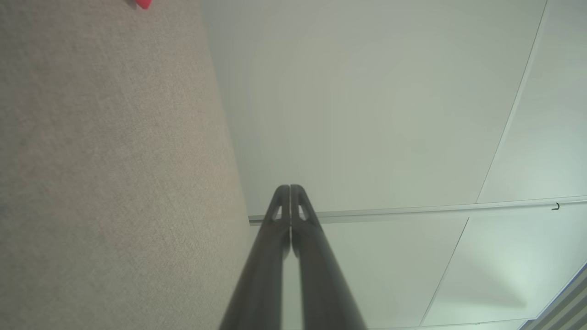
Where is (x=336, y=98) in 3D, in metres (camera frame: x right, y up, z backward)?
(0.108, 0.145, -0.539)

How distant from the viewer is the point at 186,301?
0.832 feet

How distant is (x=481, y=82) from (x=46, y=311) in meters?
0.763

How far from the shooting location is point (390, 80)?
519 mm

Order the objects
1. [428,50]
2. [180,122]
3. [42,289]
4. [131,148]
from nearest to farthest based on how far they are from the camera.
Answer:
1. [42,289]
2. [131,148]
3. [180,122]
4. [428,50]

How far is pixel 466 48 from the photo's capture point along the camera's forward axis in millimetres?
485

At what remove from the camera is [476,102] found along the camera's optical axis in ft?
1.770

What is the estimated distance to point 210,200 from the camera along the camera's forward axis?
323mm

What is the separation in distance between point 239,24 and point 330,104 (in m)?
0.272

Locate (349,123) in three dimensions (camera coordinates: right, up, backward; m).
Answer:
(0.146, 0.089, -0.568)

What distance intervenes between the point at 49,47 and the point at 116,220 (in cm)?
12.0

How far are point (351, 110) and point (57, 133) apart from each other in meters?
0.520

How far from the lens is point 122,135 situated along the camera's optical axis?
6.80 inches

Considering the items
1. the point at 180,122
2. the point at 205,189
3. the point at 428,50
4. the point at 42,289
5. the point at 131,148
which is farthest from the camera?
the point at 428,50

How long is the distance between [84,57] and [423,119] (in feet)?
2.066

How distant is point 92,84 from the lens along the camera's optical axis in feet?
0.489

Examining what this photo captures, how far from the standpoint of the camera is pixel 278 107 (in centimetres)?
55.7

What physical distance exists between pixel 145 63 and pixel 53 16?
0.261ft

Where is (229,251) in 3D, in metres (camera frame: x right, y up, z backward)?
(-0.107, -0.159, -0.389)

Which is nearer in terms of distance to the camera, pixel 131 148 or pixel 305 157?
pixel 131 148

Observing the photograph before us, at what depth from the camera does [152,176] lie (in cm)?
20.3

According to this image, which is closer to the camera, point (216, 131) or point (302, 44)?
point (216, 131)

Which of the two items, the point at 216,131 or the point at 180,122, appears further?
the point at 216,131
